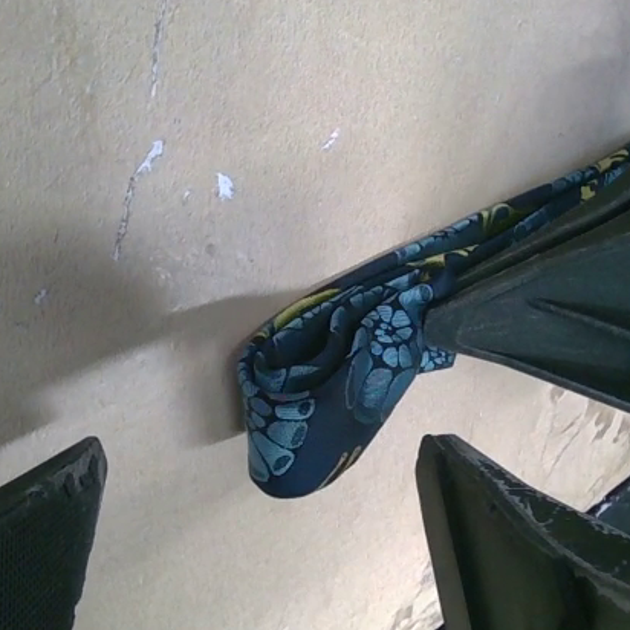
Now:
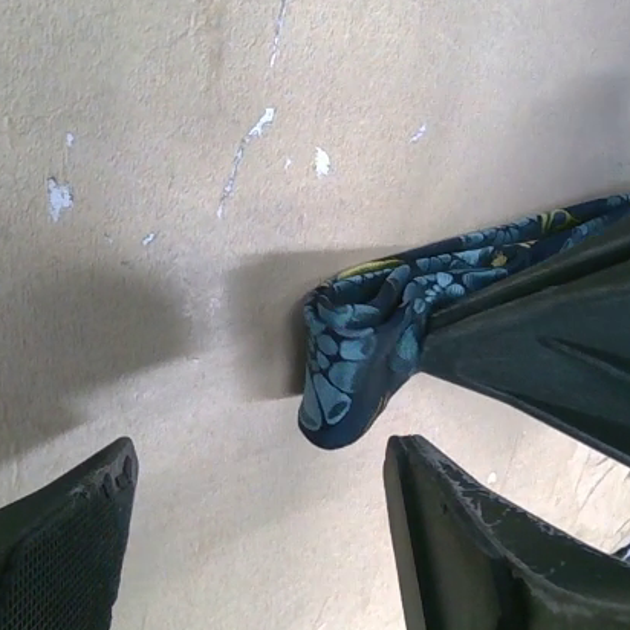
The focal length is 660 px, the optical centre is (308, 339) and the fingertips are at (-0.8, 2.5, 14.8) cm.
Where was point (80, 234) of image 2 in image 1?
out of view
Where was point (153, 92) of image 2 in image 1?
[22, 145]
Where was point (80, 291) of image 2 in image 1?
out of view
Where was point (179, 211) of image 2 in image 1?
[71, 262]
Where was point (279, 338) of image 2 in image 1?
[211, 383]
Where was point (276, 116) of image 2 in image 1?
[166, 148]
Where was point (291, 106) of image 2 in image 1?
[181, 134]
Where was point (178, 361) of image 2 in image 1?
[91, 410]
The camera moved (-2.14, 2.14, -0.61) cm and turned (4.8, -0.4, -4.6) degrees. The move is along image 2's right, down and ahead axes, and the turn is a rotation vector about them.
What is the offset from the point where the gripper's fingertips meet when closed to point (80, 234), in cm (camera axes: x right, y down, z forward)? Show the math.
In image 1: out of view, so can't triangulate
Depth ~ 14.6 cm
Right of the camera = (x - centre x) * depth / focal length = (80 - 308) * 14.6 / 660 = -5.0 cm
Down from the camera = (y - centre y) * depth / focal length = (234 - 339) * 14.6 / 660 = -2.3 cm
From the fingertips = (right, down, depth) - fingertips = (-5.0, -2.3, 14.6) - (-0.8, 2.5, 14.8) = (-4.2, -4.8, -0.2) cm
Between the fingers? no
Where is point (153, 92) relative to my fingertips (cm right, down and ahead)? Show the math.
In image 1: (22, 145)
Lens distortion: small
Corrected for the turn = (22, 145) rotated by (-4.8, 0.4, 4.6) degrees = (48, 183)
Shift in x = 48 - 153 = -105 px
Pixels from centre = 48 - 308 = -260 px
Depth = (focal length * move right - pixels from centre * move ahead) / shift = (660 * (-2.14) - (-260) * (-0.61)) / (-105) = (-1412.4 - 158.6) / (-105) = -1571 / (-105) = 15.0 cm
Right of the camera = (x - centre x) * depth / focal length = (153 - 308) * 15.0 / 660 = -3.5 cm
Down from the camera = (y - centre y) * depth / focal length = (92 - 339) * 15.0 / 660 = -5.6 cm
From the fingertips = (right, down, depth) - fingertips = (-3.5, -5.6, 15.0) - (-0.8, 2.5, 14.8) = (-2.7, -8.1, 0.2) cm
Between the fingers? no
